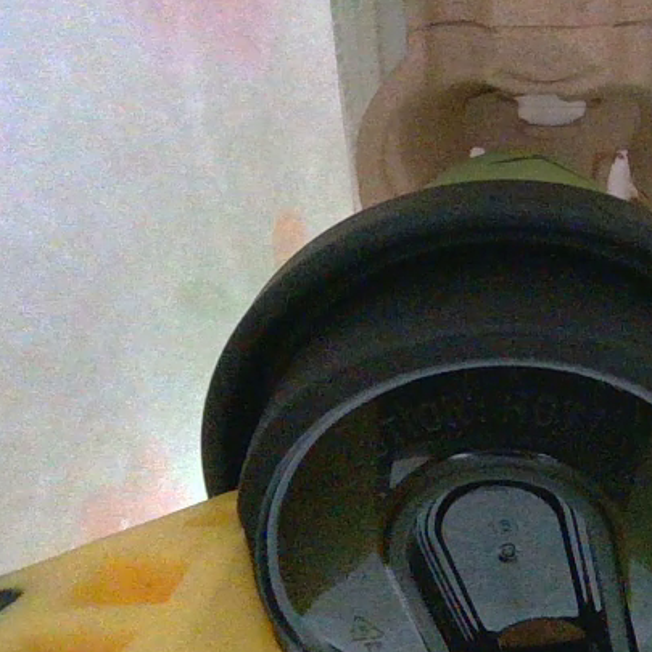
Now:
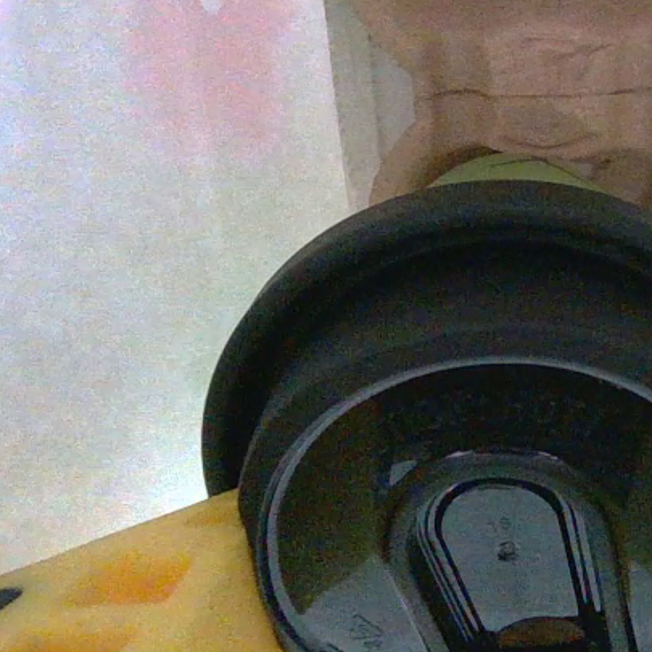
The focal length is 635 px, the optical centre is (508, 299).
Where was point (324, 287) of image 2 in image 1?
on the gripper
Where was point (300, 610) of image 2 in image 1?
moved
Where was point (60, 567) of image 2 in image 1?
on the gripper
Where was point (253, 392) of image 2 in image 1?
on the gripper
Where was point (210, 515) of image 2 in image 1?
on the gripper
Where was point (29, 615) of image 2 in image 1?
on the gripper
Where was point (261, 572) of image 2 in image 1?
on the gripper
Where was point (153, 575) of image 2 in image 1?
on the gripper
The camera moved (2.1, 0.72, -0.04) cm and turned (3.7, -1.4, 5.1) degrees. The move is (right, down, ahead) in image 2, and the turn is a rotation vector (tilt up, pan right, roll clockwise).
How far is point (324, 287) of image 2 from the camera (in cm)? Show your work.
Same point in image 1: it moves with the camera, so can't triangulate
Depth ≈ 9.0 cm
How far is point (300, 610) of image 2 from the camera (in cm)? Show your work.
Same point in image 1: it moved, so can't triangulate
Depth ≈ 8.4 cm
